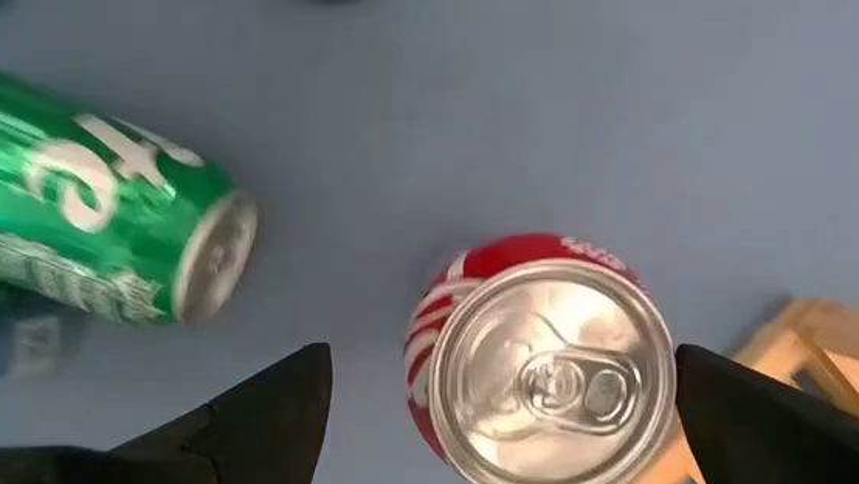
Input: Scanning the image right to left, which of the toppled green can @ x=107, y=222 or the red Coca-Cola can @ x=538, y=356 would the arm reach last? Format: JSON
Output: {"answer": "the toppled green can"}
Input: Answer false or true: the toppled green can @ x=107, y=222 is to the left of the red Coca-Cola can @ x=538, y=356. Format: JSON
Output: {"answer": "true"}
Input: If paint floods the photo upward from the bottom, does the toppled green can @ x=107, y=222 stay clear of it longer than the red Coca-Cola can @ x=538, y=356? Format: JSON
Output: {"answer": "yes"}
